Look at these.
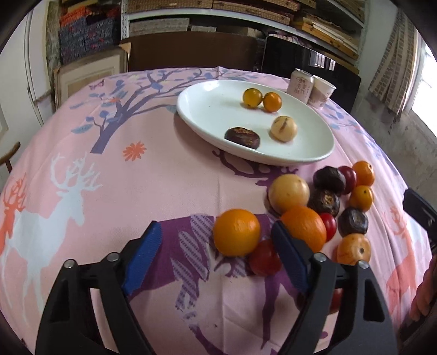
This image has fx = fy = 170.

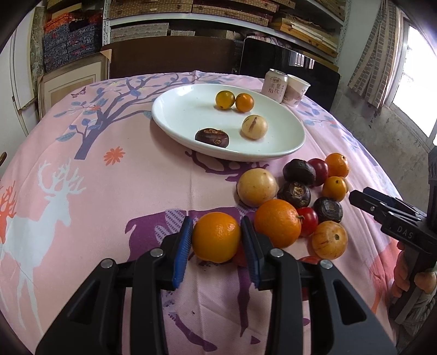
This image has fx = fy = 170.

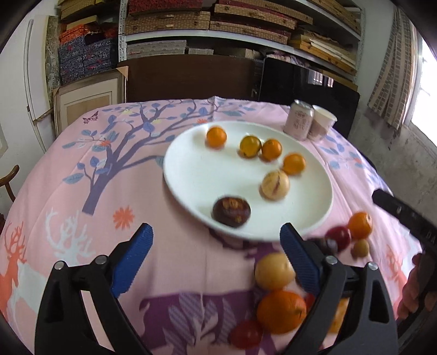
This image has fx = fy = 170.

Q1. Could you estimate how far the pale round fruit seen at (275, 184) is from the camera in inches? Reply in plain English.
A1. It's 8.1 inches away.

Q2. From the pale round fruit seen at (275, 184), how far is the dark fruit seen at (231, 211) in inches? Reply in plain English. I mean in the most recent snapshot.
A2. Roughly 2.9 inches.

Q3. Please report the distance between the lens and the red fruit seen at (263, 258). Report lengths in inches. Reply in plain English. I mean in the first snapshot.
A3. I'd say 4.2 inches.

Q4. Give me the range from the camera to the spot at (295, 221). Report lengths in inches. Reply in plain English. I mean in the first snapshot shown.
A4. Close to 4.5 inches.

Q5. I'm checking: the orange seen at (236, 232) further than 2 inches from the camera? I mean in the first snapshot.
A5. yes

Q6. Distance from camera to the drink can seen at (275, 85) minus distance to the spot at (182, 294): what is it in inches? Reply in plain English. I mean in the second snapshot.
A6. Around 10.4 inches deeper.

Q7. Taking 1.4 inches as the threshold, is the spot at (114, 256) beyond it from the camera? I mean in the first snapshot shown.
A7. yes

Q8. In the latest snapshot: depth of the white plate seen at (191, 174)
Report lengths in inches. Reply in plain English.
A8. About 9.5 inches.

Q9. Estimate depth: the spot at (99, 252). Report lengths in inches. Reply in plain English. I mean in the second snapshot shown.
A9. About 4.5 inches from the camera.

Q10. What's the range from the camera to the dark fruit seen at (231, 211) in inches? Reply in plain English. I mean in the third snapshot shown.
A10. The dark fruit seen at (231, 211) sits about 6.8 inches away.

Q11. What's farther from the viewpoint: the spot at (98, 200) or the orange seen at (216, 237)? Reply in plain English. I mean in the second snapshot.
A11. The spot at (98, 200) is the more distant one.

